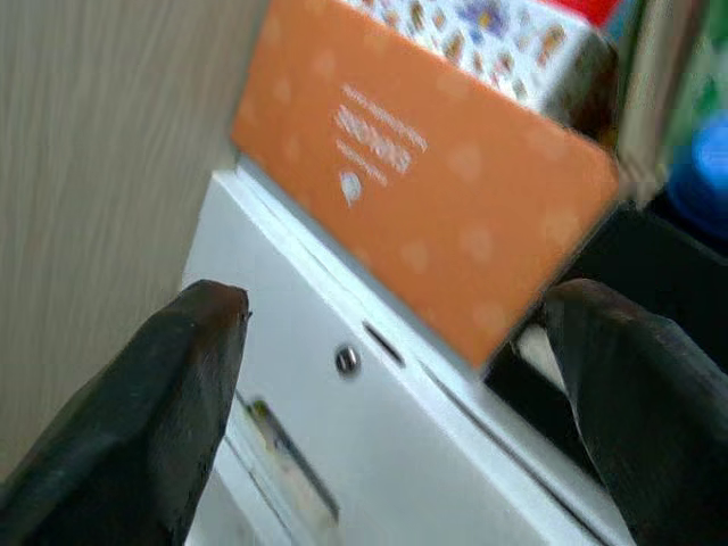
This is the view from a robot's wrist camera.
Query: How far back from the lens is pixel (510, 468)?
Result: The depth is 0.243 m.
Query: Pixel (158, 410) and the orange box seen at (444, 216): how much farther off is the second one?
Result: The orange box seen at (444, 216) is farther by 0.191 m.
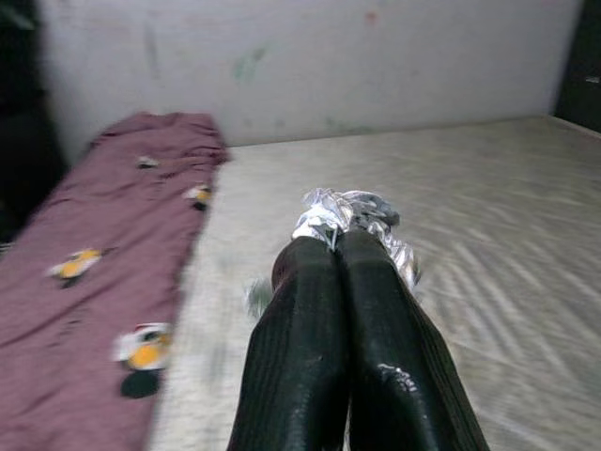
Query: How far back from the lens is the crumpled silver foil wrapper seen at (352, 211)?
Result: The depth is 0.114 m.
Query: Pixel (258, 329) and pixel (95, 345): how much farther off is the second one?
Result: Pixel (95, 345) is farther by 0.501 m.
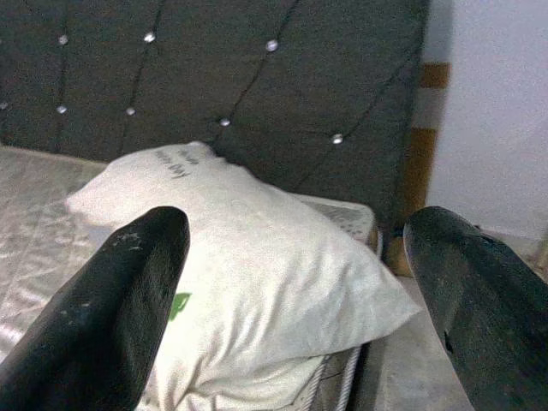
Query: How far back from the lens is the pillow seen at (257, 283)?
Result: The depth is 0.447 m.
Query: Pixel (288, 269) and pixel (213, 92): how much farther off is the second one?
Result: Pixel (213, 92) is farther by 0.284 m.
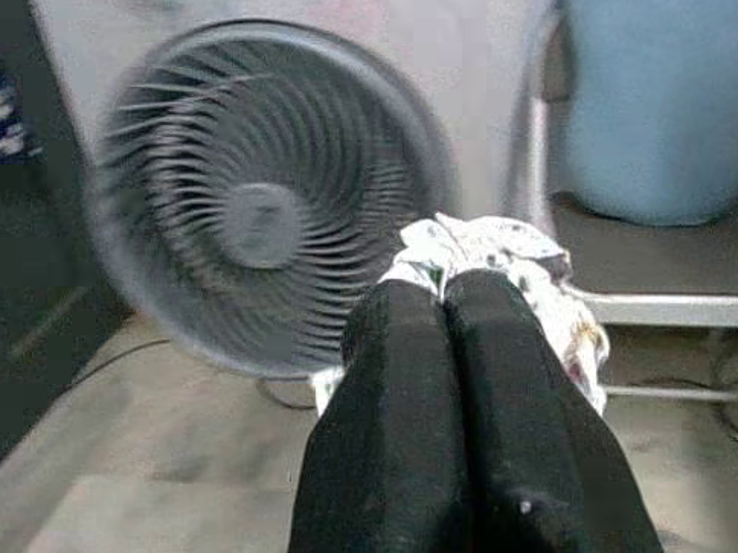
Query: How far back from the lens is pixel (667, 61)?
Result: The depth is 0.852 m.
